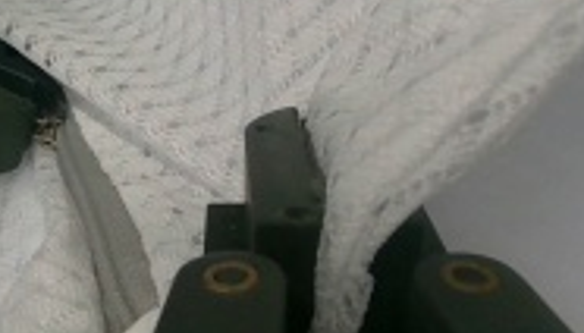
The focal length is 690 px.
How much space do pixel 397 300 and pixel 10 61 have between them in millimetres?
95

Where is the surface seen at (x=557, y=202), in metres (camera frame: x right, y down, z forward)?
(0.048, 0.006, 0.127)

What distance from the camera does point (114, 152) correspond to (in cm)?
13.9

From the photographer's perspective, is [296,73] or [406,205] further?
[296,73]

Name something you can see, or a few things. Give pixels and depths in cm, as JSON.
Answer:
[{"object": "zipper tape", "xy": [105, 208], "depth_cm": 13.5}]

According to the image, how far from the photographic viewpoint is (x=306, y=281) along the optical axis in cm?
8.1

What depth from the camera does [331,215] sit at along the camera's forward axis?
8.5 centimetres

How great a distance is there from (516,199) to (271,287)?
2.93 inches

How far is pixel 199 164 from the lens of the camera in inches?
4.87

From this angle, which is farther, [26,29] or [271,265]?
[26,29]

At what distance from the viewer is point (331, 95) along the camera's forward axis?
0.352 ft

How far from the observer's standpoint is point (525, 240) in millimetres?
127

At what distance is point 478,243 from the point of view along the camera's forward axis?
0.130 m

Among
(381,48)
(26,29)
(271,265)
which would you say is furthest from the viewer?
(26,29)

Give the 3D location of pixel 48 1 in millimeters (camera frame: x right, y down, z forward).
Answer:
(-62, -42, 167)

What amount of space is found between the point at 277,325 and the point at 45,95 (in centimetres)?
9.4

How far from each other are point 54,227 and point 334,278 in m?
0.075

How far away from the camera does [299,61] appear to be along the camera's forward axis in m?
0.124
